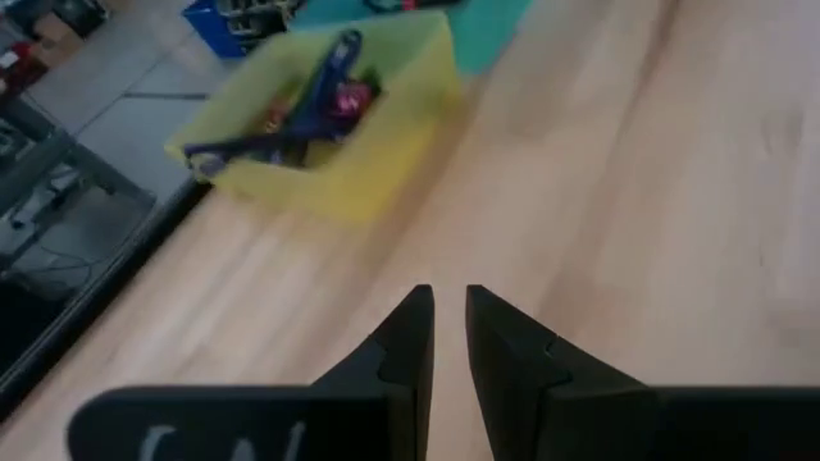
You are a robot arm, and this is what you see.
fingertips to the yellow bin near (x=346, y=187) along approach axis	18.8 centimetres
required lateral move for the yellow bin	Left
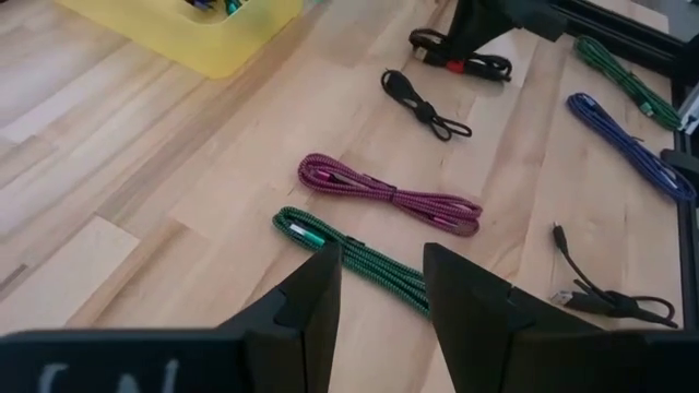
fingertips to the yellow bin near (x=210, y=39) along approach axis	24.2 centimetres
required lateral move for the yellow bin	Left
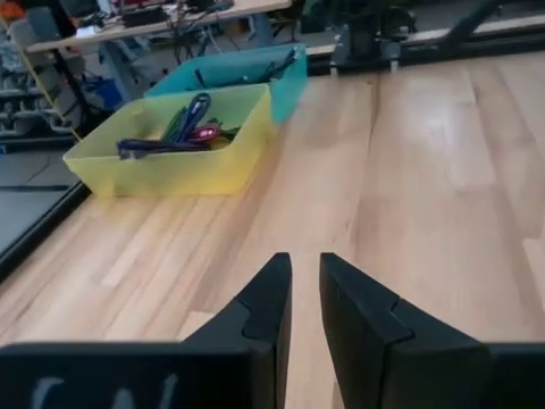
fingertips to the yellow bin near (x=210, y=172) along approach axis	32.5 centimetres
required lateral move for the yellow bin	Left
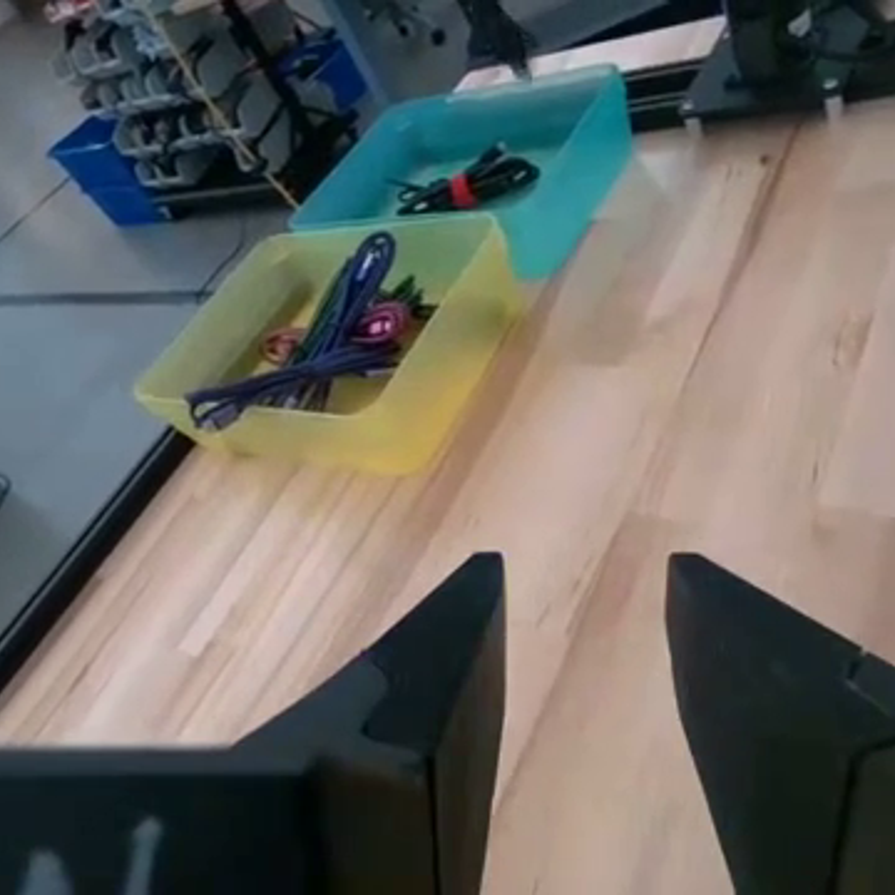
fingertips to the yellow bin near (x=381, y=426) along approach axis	35.1 centimetres
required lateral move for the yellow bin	Left
